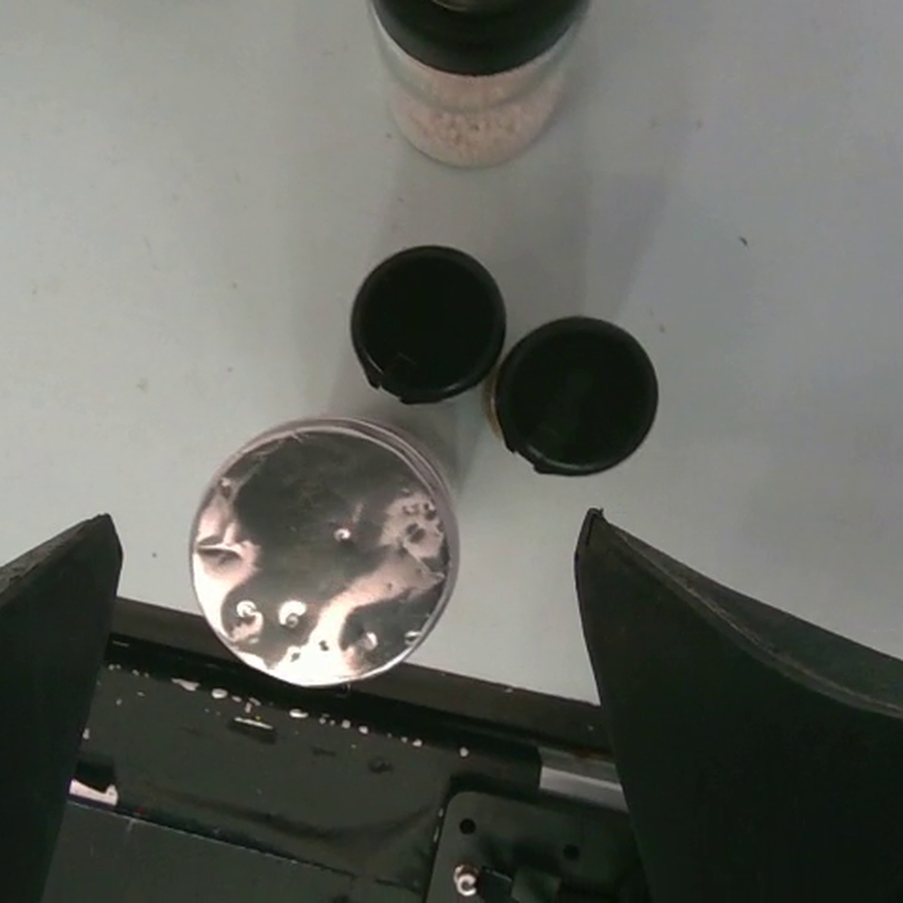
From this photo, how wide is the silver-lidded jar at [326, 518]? Around 5.8cm across.
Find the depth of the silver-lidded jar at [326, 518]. Maybe 17.7cm.
